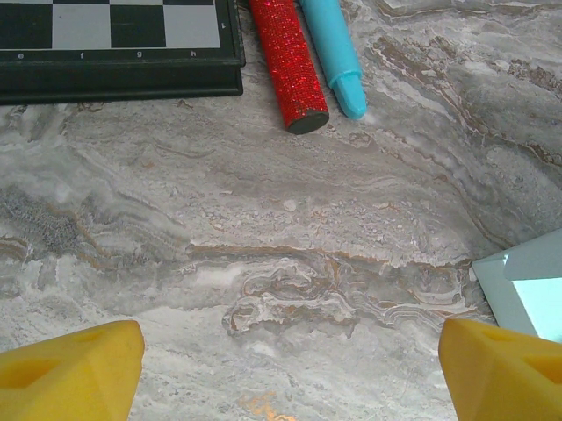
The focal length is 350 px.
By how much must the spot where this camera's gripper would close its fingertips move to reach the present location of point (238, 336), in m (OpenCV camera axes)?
(-0.037, 0.060, 0.166)

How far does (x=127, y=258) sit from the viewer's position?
260 mm

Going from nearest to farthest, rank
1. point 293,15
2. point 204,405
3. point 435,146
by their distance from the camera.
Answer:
1. point 204,405
2. point 293,15
3. point 435,146

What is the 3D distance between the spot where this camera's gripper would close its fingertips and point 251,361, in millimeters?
183

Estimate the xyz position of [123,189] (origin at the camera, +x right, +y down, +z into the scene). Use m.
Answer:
(-0.128, -0.017, 0.272)

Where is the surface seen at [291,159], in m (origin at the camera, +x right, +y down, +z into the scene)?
(0.006, -0.046, 0.303)

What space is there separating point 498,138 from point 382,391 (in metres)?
0.271

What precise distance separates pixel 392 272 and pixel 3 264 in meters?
0.298

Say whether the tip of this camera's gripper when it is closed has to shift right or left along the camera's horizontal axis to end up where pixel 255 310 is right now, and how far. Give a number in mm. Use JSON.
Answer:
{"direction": "left", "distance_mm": 24}

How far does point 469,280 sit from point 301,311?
155 millimetres

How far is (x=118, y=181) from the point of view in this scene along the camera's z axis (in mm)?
273

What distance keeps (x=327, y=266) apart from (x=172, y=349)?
0.134m

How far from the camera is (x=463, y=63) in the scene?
0.365 m

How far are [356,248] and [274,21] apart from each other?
0.676 feet

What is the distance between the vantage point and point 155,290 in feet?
0.844

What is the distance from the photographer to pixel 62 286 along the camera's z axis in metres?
0.247

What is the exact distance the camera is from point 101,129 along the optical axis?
28.1 cm

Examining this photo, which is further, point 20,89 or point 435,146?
point 435,146

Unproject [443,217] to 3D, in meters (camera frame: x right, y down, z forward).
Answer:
(0.145, 0.006, 0.315)

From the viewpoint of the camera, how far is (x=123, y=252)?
0.260 metres

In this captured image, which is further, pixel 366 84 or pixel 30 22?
pixel 366 84

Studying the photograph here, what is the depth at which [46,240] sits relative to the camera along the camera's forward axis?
25.3 cm

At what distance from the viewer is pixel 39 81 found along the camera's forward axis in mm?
258

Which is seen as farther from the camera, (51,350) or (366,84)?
(366,84)

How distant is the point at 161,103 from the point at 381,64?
21.7 cm

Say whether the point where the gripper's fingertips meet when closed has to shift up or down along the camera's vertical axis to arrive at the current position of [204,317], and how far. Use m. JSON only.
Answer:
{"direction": "down", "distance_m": 0.045}

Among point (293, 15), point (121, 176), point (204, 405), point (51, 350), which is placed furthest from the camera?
point (293, 15)
